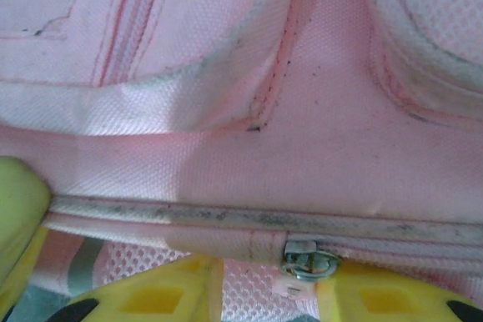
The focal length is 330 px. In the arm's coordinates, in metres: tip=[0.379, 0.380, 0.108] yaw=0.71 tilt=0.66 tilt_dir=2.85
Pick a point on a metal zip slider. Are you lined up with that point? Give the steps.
Metal zip slider: at (310, 262)
Spot straight below the gripper: (271, 265)
Error right in the picture ≈ 0.016 m
Error up in the picture ≈ 0.007 m
Picture right, in the arm's axes = (cos(yaw), sin(yaw)) = (cos(0.71), sin(0.71)) = (0.758, 0.652)
Picture up, in the arm's axes = (-sin(yaw), cos(yaw)) = (-0.652, 0.758)
Move = error right · picture right + error up · picture up = 0.016 · (0.758, 0.652) + 0.007 · (-0.652, 0.758) = (0.008, 0.016) m
Target = tip + move = (0.379, 0.380) + (0.008, 0.016) = (0.387, 0.396) m
Length of the move = √(0.008² + 0.016²) = 0.018 m
Lined up (within 0.02 m)? 0.018 < 0.02, so yes
